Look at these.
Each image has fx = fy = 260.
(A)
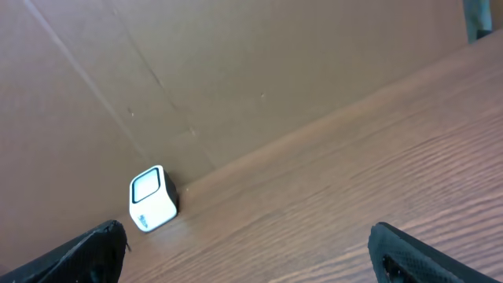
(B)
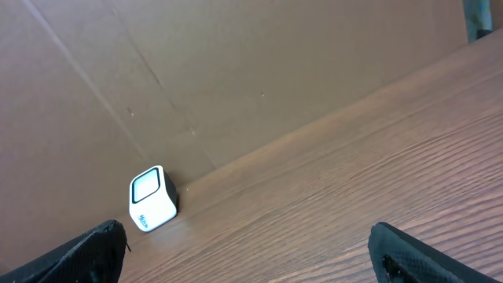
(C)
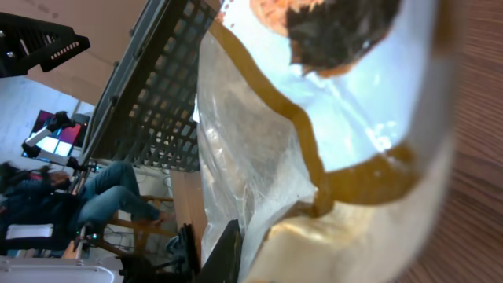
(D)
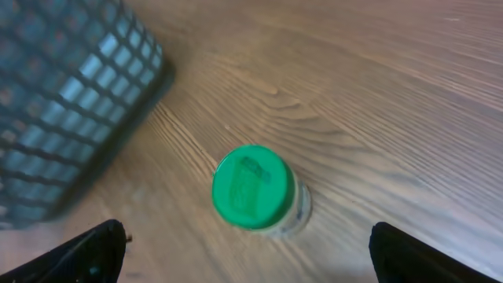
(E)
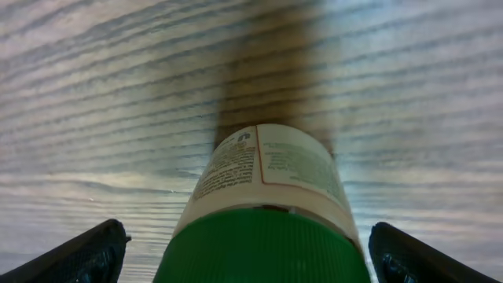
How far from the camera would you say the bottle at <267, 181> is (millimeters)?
83
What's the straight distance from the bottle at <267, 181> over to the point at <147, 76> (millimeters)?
80
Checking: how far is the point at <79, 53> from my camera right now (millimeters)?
121
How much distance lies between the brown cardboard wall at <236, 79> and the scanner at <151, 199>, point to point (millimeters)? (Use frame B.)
322
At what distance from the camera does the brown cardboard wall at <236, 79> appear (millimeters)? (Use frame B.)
587
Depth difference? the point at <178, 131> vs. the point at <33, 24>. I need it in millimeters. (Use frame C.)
218
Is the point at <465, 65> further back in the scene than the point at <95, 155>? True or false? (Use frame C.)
false
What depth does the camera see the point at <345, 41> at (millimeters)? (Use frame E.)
104
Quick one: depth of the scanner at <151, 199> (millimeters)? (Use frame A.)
532
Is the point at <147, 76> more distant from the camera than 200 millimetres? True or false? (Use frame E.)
false
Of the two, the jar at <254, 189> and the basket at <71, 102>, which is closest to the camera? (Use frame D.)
jar
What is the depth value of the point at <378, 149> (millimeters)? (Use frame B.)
409
